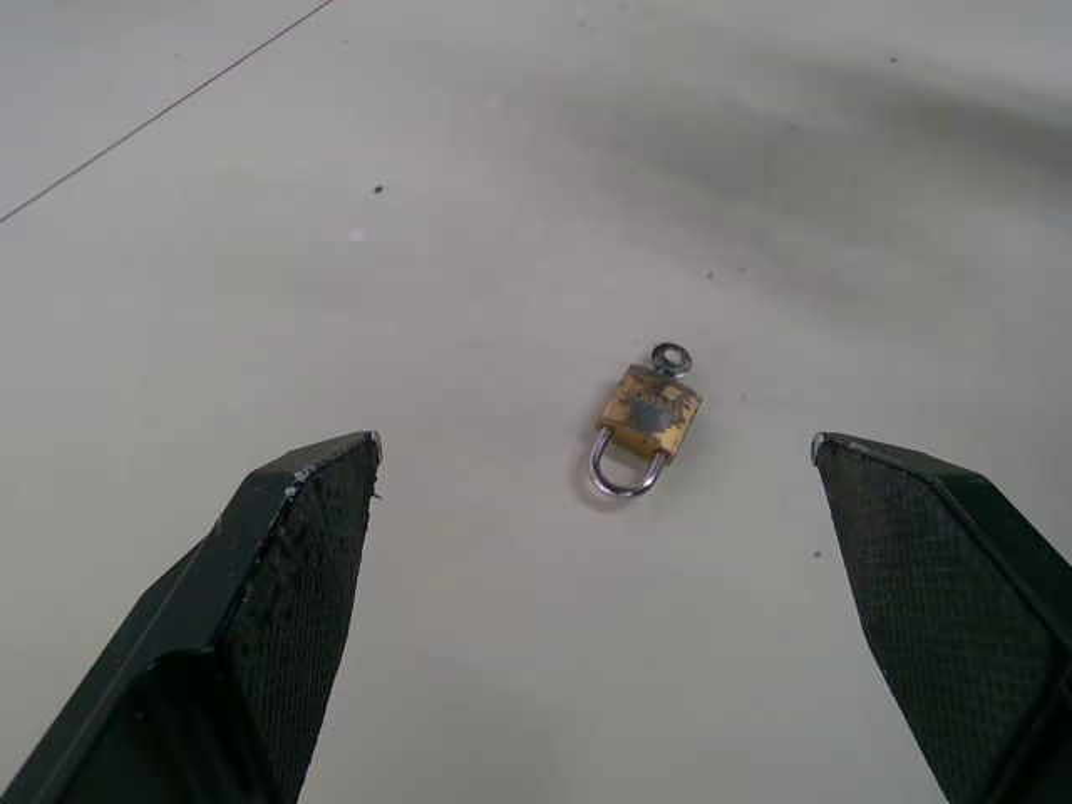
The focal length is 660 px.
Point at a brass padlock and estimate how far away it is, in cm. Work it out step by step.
Pixel: (649, 414)
Edges: (609, 400), (680, 442)
Apparent span = √((680 − 609)² + (442 − 400)²) = 82 px
True span ≈ 2.3 cm
Depth = focal length × true span ÷ apparent span = 660 × 2.3 ÷ 82 = 18.5 cm
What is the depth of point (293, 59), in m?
0.274
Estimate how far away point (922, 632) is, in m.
0.074
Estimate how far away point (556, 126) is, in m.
0.263
